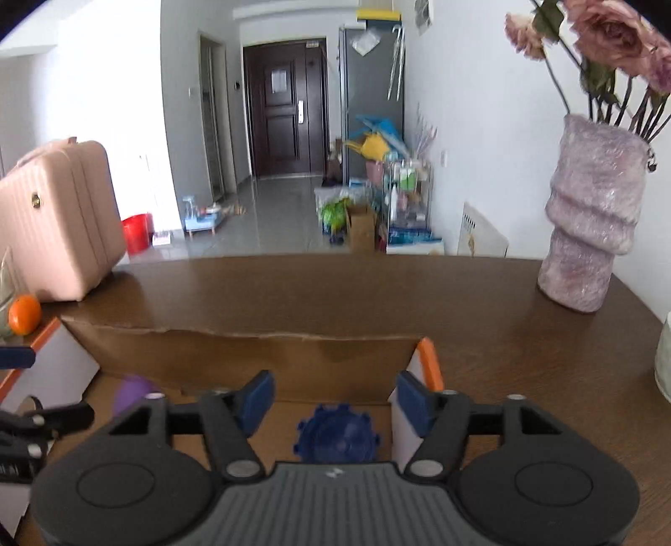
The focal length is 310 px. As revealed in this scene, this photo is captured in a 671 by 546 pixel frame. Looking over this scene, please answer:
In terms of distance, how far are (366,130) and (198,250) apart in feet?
5.52

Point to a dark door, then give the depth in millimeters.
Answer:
(285, 105), 3682 millimeters

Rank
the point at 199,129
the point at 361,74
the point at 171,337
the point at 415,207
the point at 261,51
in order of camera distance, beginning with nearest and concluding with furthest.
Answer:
the point at 171,337
the point at 415,207
the point at 361,74
the point at 199,129
the point at 261,51

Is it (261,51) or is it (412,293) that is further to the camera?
(261,51)

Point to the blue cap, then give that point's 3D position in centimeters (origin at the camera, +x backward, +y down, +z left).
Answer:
(338, 435), at (-18.6, 8.4, -0.1)

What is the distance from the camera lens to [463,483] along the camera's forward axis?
0.162ft

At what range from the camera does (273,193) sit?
11.741ft

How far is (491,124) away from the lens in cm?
90.7

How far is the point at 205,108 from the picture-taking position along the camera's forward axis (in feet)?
8.78

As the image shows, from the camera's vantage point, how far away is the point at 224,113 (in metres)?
3.12

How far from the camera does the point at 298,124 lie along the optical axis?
3840mm

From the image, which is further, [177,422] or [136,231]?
[136,231]

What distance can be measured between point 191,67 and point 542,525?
342.4 cm

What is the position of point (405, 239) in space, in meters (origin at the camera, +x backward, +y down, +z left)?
(-1.681, -0.354, -0.378)

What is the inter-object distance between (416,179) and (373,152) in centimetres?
73.4

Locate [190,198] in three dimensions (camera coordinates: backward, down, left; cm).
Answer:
(-254.7, -96.7, 136.1)

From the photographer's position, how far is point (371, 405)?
0.736ft

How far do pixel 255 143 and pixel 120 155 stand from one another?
7.649ft

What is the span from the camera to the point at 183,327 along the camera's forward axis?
0.31 m
